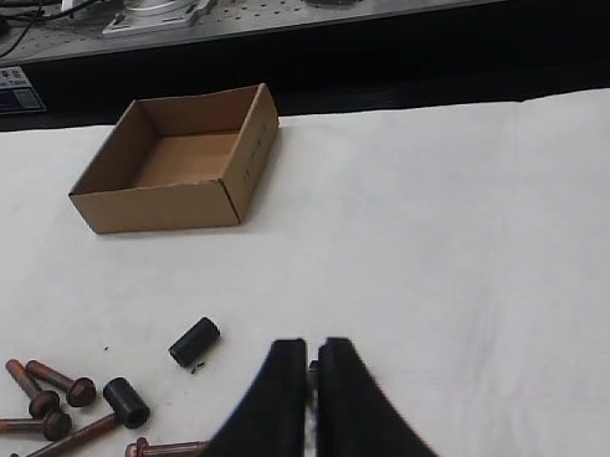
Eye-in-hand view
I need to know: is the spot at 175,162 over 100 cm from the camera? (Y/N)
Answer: N.
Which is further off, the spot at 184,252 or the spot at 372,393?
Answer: Farther: the spot at 184,252
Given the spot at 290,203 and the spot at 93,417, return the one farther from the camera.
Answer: The spot at 290,203, I'd say.
